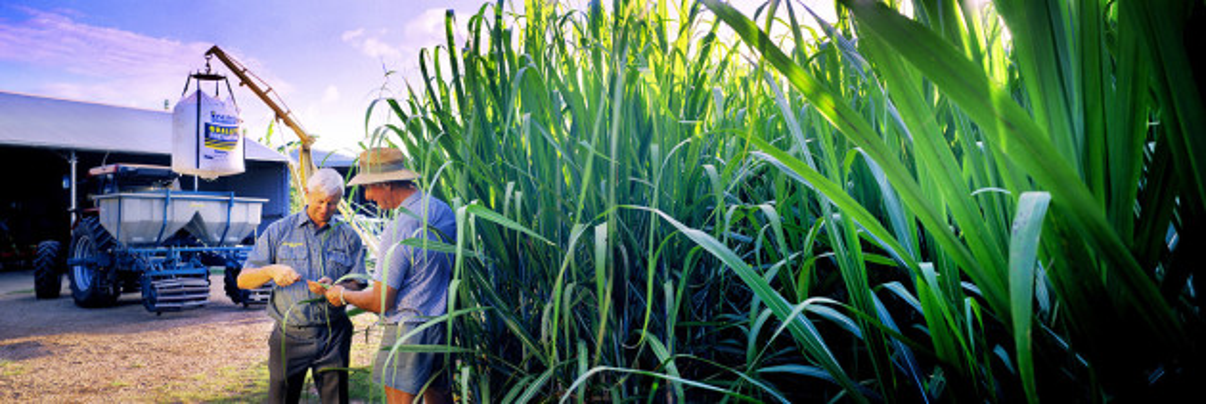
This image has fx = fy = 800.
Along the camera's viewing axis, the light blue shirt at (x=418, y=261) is 430 cm out.
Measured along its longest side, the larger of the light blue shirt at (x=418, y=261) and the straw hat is the light blue shirt.
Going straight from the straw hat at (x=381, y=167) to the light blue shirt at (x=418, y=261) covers 60 cm.
